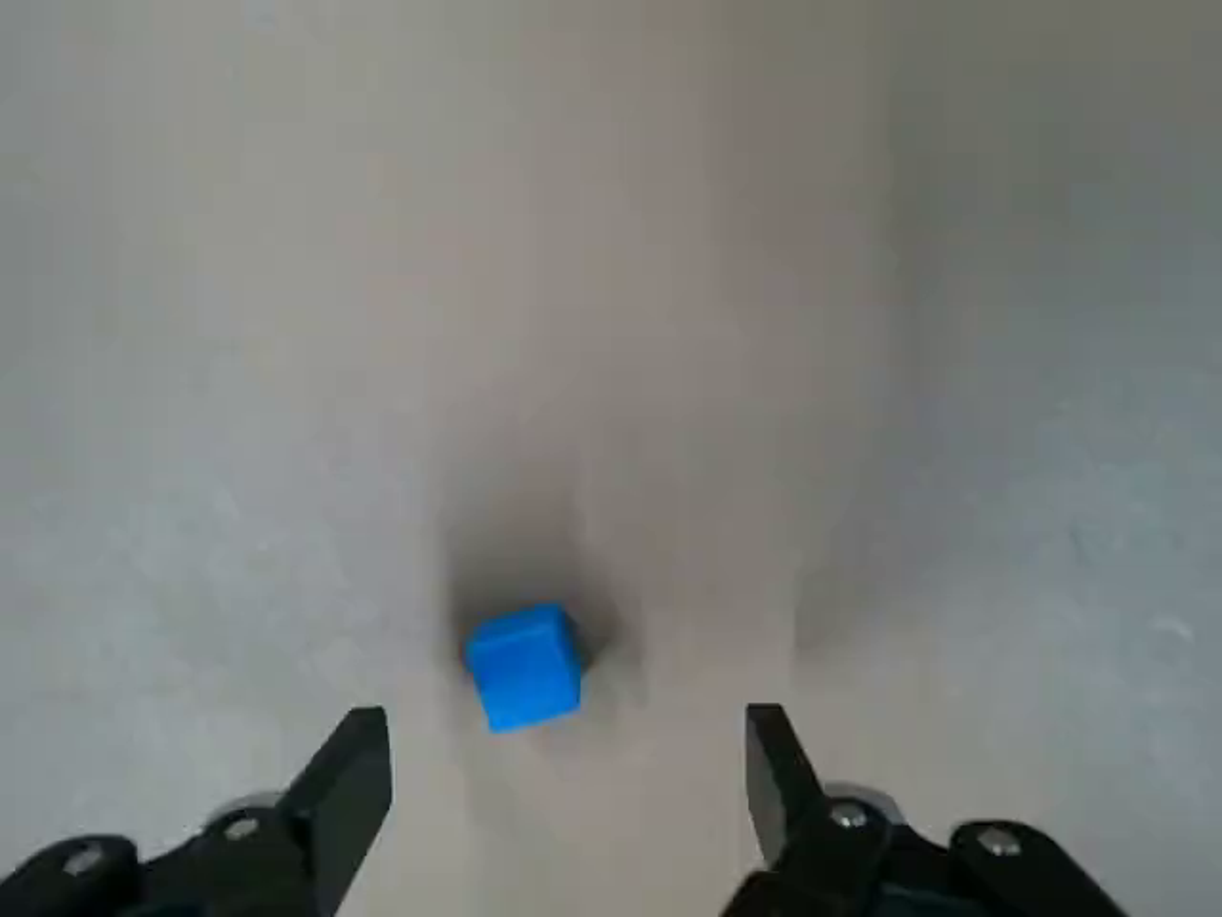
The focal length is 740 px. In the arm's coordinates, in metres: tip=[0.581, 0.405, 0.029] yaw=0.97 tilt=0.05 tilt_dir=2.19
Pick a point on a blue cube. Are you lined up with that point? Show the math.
Blue cube: pixel (524, 663)
Spot straight below the gripper: (574, 708)
Gap right in the image ≈ -0.010 m
Gap up in the image ≈ 0.010 m
Image right, in the arm's axes = (cos(yaw), sin(yaw)) = (cos(0.97), sin(0.97)) = (0.565, 0.825)
Image up, in the arm's axes = (-sin(yaw), cos(yaw)) = (-0.825, 0.565)
Move = gap right * image right + gap up * image up = -0.010 * (0.565, 0.825) + 0.010 * (-0.825, 0.565) = (-0.014, -0.003) m
Goal = tip + move = (0.581, 0.405) + (-0.014, -0.003) = (0.567, 0.402) m
Length of the move = sqrt((-0.014)^2 + (-0.003)^2) = 0.014 m
Lined up (within 0.02 m)? 0.014 < 0.02, so yes
